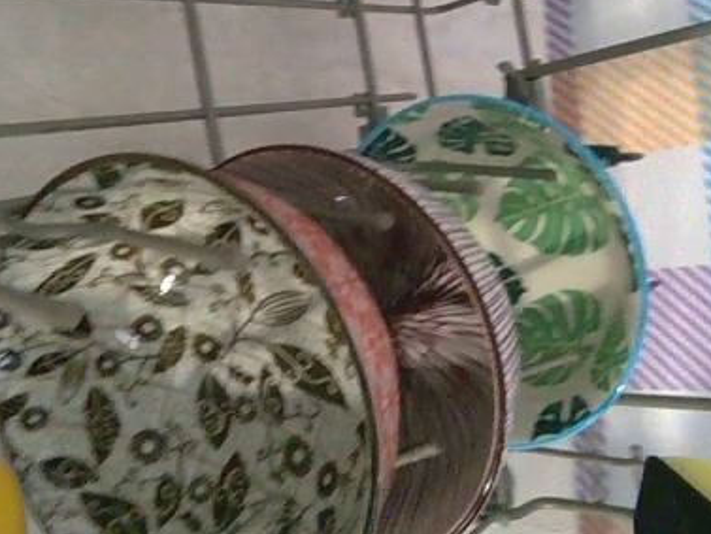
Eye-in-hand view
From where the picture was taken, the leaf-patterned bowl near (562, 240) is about 25 cm away.
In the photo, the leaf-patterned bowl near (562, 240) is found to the right of the gripper.
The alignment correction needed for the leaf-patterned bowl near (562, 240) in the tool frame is 8 cm to the right and 4 cm down.
